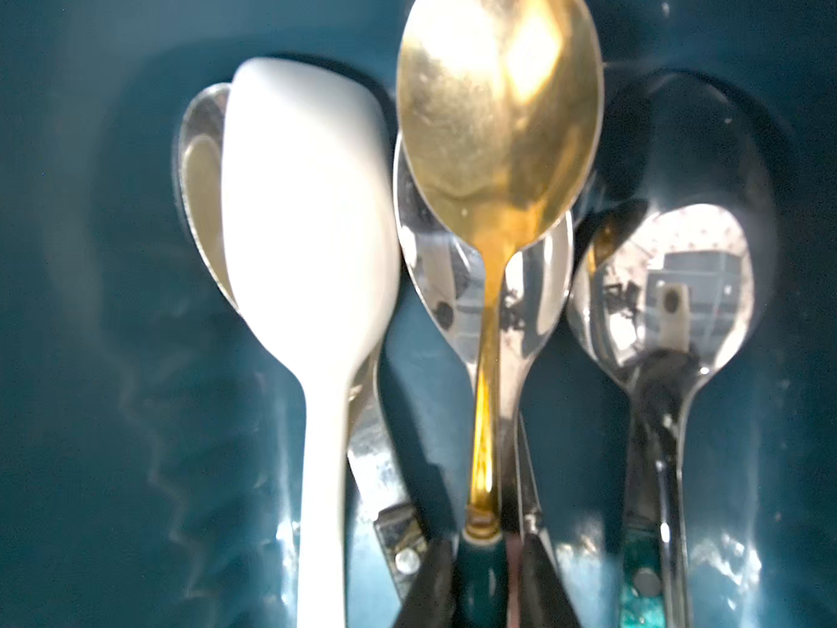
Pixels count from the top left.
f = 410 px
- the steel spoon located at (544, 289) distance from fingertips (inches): 2.4
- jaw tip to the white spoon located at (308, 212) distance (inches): 3.2
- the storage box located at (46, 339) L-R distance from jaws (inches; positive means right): -2.9
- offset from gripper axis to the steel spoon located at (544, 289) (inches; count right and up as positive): [0.6, 2.1]
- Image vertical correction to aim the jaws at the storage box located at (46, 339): up
